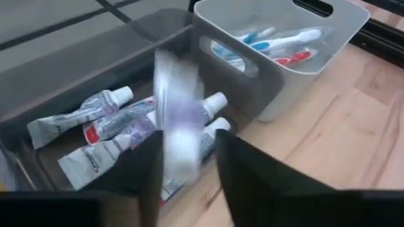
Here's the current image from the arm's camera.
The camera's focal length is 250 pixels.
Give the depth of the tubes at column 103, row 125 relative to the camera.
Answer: roughly 8.5 inches
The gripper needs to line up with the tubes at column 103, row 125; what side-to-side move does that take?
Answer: 2.7 inches left
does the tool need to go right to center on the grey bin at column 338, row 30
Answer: yep
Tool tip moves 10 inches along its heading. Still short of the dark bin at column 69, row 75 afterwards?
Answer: nope
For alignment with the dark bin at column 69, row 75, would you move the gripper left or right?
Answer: left
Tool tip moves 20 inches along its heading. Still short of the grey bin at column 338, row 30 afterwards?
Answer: nope
